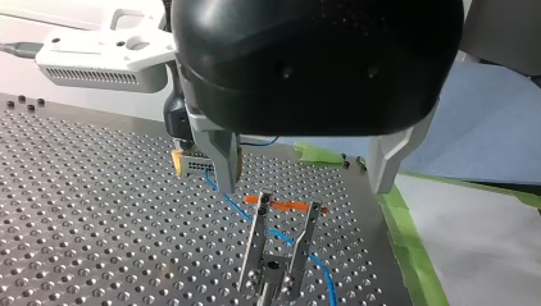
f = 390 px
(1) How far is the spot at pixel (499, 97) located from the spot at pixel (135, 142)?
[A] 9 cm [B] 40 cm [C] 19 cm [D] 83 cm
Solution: D
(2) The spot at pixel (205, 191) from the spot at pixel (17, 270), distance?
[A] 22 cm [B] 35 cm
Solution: A
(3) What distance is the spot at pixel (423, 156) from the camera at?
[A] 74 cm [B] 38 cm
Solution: A
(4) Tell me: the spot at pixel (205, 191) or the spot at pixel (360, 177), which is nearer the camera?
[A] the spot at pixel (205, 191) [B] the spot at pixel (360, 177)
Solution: A
